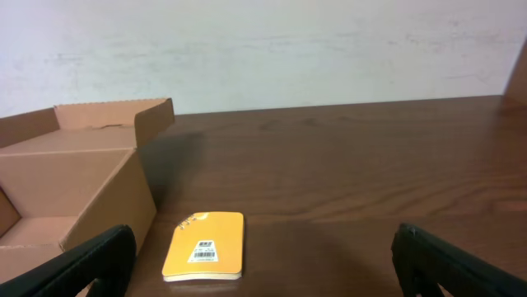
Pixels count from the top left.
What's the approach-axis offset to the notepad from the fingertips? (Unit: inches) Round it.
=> approx. 5 inches
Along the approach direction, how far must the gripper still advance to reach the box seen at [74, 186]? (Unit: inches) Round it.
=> approx. 8 inches
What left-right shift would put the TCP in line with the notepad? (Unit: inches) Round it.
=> left 2 inches
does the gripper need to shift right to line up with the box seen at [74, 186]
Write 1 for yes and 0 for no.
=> 0
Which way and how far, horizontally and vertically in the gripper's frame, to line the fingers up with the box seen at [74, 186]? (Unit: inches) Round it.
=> left 9 inches and down 4 inches
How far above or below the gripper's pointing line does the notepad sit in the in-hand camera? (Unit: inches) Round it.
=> down 6 inches
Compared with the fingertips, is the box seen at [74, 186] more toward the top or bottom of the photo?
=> top
